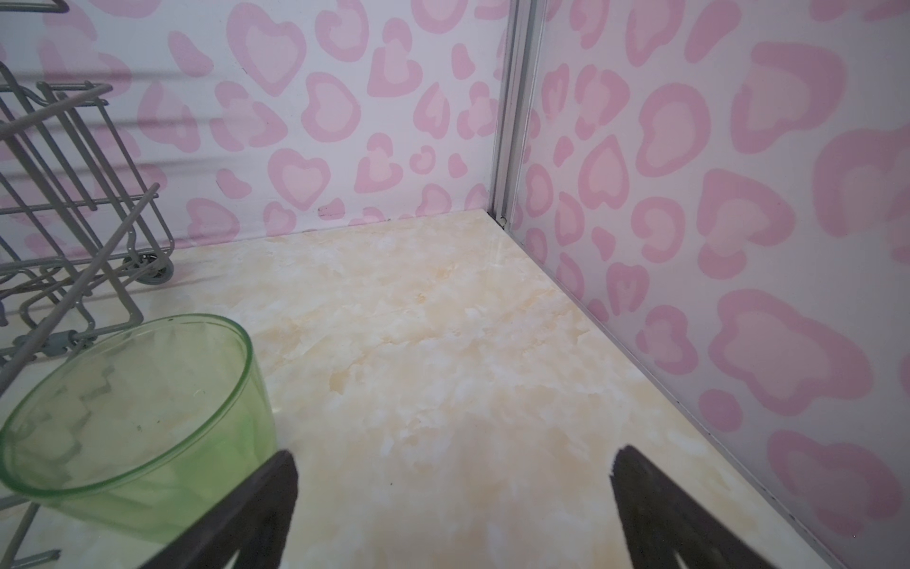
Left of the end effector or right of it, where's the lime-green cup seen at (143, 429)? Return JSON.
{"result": "left"}

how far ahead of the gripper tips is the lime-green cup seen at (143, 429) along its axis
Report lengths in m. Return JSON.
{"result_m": 0.061}

